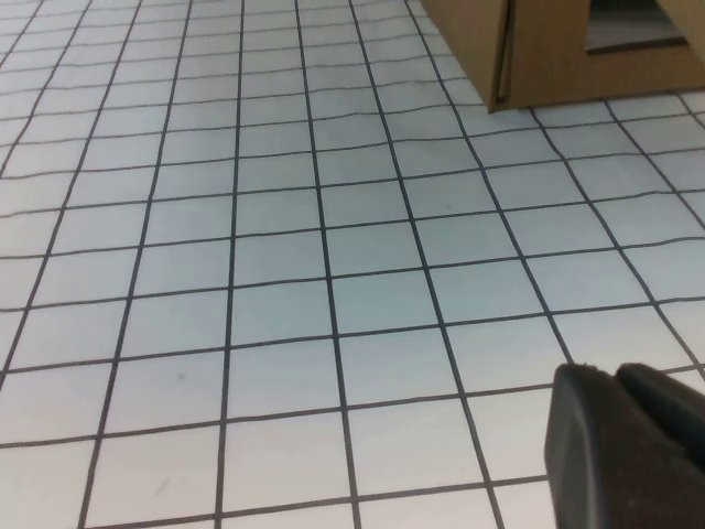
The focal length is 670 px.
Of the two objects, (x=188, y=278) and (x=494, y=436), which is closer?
(x=494, y=436)

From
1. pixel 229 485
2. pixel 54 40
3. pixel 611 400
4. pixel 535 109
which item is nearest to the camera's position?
pixel 611 400

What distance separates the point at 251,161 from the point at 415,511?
0.780 ft

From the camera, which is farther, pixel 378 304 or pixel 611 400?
pixel 378 304

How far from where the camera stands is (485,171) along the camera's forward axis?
37.8 cm

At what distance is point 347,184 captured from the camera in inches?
14.76

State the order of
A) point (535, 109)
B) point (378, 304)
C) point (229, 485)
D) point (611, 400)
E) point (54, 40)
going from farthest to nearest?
point (54, 40) > point (535, 109) > point (378, 304) > point (229, 485) > point (611, 400)

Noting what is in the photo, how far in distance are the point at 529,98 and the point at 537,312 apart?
0.174 meters

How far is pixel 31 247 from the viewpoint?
34.4 centimetres

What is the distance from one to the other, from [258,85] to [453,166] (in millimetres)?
166

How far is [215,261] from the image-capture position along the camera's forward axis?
330 mm

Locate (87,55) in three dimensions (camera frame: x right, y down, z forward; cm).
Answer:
(-20.4, -16.5, 51.8)

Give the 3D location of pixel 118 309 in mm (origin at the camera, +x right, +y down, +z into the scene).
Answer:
(-108, 17, 308)

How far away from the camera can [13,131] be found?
1.427 feet

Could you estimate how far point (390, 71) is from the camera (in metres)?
0.477

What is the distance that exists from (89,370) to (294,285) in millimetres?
95

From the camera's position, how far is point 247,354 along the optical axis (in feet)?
0.932

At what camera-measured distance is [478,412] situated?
257 millimetres

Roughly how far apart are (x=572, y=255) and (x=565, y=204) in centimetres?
4.1

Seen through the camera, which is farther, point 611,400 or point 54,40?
point 54,40

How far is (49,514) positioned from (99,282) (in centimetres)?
11.9

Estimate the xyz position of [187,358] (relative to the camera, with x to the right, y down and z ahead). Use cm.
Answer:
(-7.0, 3.7, 28.4)

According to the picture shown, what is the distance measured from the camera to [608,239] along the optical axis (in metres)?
0.329
